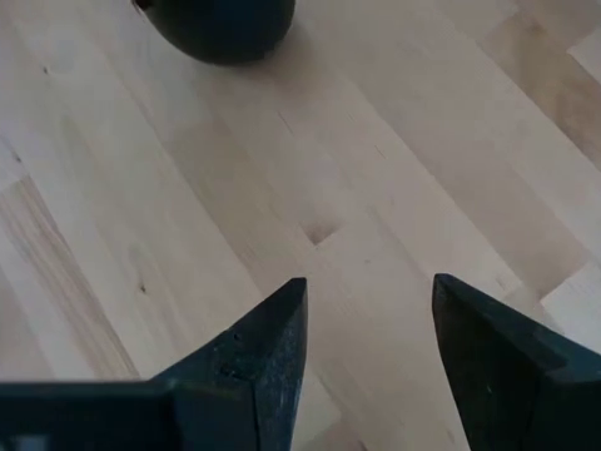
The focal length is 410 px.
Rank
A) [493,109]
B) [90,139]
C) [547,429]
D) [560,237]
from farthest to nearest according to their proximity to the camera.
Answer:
[90,139], [493,109], [560,237], [547,429]

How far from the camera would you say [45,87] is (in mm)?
335

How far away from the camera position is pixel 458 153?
27.6 cm

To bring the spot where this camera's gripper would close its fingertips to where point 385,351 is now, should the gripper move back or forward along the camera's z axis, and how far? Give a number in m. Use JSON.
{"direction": "forward", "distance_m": 0.145}

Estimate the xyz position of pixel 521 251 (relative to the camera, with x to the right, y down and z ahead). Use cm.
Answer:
(14.5, 1.7, 25.5)

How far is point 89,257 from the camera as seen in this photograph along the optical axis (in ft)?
0.969

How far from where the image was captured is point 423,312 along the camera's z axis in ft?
0.836

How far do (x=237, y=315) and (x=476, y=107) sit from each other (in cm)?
22.2

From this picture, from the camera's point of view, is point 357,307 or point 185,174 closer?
point 357,307

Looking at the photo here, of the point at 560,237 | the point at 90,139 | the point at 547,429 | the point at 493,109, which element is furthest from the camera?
the point at 90,139

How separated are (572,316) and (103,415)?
0.925ft

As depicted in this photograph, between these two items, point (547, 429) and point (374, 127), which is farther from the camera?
point (374, 127)

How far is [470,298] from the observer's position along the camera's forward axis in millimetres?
87

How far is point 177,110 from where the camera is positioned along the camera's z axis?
1.030 ft

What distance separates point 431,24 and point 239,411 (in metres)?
0.327

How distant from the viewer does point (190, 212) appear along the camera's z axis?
0.293 metres

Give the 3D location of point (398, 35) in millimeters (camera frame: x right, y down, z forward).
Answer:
(76, -145, 304)

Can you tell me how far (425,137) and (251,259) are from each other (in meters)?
0.149

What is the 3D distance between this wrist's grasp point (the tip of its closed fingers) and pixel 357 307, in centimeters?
15.8

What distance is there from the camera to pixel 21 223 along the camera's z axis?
12.15 inches

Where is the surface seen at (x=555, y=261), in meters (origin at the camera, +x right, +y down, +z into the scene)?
(0.166, 0.023, 0.250)

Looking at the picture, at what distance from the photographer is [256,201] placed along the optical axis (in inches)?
11.35

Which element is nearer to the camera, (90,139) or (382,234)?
(382,234)

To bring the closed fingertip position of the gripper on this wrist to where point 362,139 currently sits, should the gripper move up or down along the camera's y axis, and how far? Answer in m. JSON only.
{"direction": "up", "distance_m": 0.080}

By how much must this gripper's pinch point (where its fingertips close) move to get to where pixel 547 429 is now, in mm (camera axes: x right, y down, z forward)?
(17, 12, -51)

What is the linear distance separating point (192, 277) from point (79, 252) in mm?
85

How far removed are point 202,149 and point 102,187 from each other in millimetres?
78
